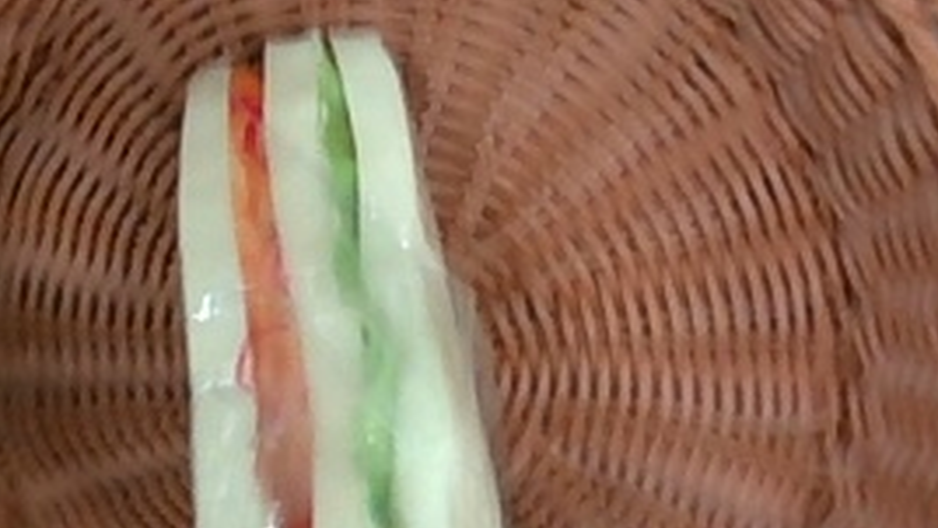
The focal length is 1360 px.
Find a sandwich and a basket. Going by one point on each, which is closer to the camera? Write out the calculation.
Sandwich: pixel (341, 403), depth ≈ 26.1 cm
Basket: pixel (820, 225), depth ≈ 31.6 cm
Depths: 26.1 < 31.6
Answer: sandwich
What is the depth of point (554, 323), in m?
0.33
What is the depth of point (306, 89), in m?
0.28
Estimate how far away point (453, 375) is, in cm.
26.9
